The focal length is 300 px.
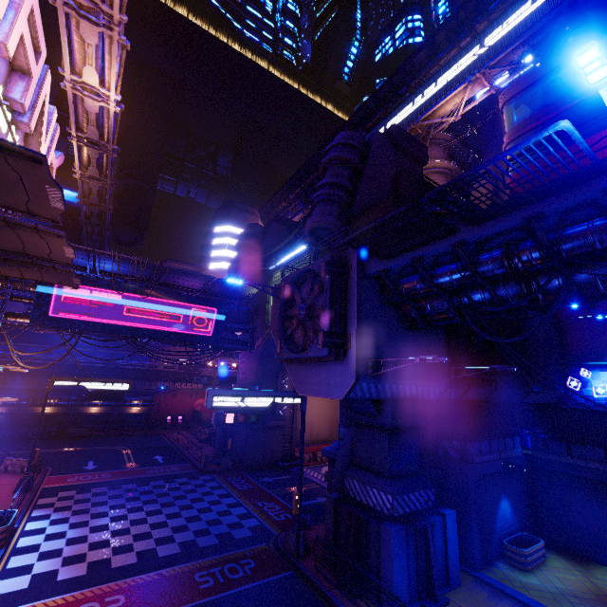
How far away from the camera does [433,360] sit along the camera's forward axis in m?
9.36

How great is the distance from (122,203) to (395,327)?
64.9m

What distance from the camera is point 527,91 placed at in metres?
28.7

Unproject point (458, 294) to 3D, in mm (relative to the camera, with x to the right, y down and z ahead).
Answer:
(5644, -328, 11047)

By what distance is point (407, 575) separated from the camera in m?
11.0

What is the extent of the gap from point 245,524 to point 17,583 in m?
9.58

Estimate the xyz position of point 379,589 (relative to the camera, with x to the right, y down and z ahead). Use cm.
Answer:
(259, 970, 1030)

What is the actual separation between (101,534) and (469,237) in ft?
69.8

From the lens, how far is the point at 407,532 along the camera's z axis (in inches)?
457

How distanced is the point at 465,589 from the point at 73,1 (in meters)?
30.8

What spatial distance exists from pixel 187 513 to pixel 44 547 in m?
6.64

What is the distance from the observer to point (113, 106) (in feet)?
61.9

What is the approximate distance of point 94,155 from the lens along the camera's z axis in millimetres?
23219

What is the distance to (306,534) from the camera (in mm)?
15992

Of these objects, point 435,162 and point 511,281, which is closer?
point 511,281

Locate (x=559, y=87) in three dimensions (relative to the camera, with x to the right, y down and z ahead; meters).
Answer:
(22.32, -18.84, 26.50)

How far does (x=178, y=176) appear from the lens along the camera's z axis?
79000 millimetres

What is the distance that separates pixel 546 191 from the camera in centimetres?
730

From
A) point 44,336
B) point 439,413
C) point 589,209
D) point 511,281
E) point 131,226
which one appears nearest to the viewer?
point 589,209

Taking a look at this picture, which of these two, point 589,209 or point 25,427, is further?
point 25,427

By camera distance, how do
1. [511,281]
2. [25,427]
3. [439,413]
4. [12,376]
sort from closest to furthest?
[511,281] → [439,413] → [25,427] → [12,376]

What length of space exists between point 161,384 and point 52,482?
24546 mm

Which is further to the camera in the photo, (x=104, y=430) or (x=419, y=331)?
(x=104, y=430)
